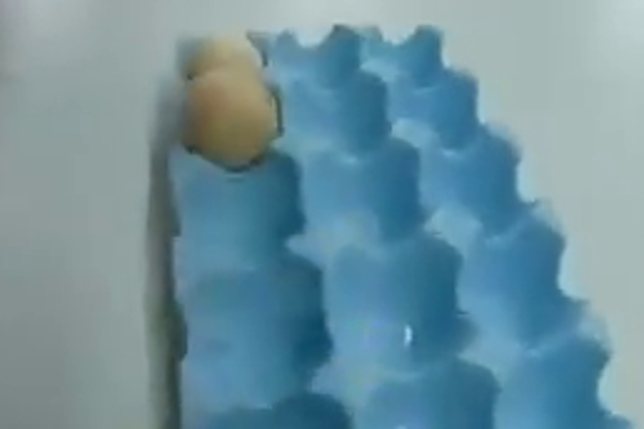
A grasp on the tan egg at column 230, row 108 requires a jaw opening of about 3.7 cm.
The picture puts the blue egg tray at a depth of 17.6 cm.
The tan egg at column 230, row 108 lies at roughly 19.7 cm from the camera.
